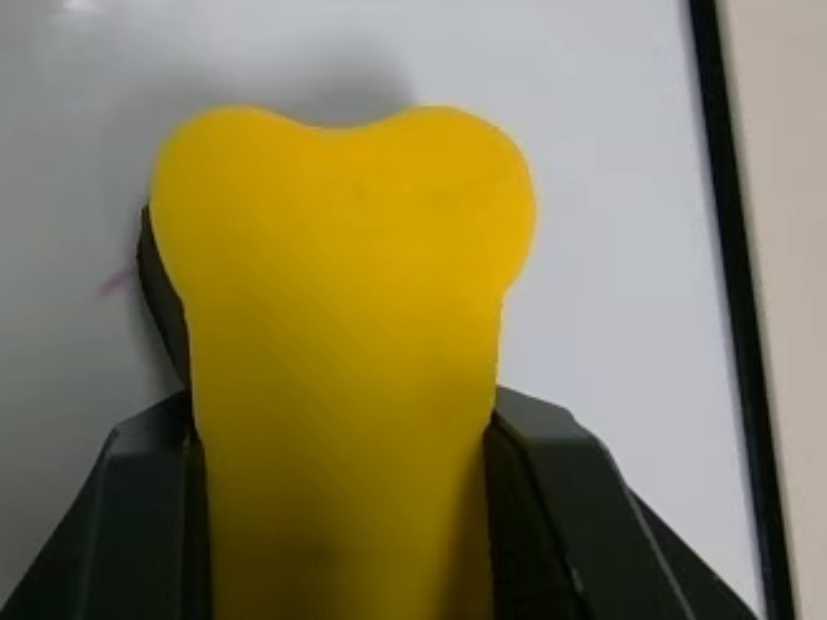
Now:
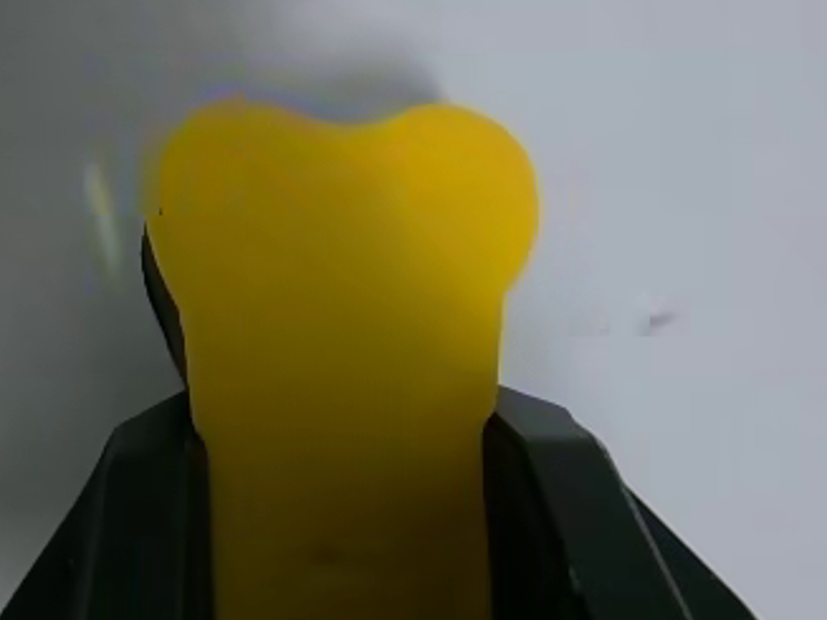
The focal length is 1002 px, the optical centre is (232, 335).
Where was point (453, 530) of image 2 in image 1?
moved
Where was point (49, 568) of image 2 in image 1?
on the gripper
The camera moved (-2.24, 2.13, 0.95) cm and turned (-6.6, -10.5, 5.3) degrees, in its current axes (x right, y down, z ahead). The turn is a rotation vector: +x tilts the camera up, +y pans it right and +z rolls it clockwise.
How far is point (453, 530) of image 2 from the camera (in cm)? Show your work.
In image 1: it moved, so can't triangulate
Estimated depth ≈ 8.1 cm
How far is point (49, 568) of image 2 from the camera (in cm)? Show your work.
In image 1: it moves with the camera, so can't triangulate
Estimated depth ≈ 7.1 cm
